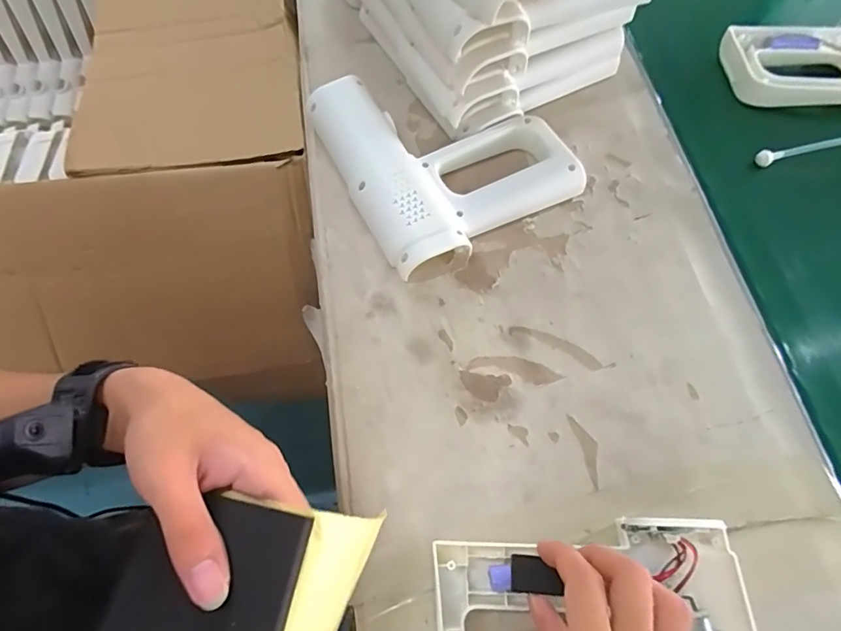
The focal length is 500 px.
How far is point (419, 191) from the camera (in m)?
0.425
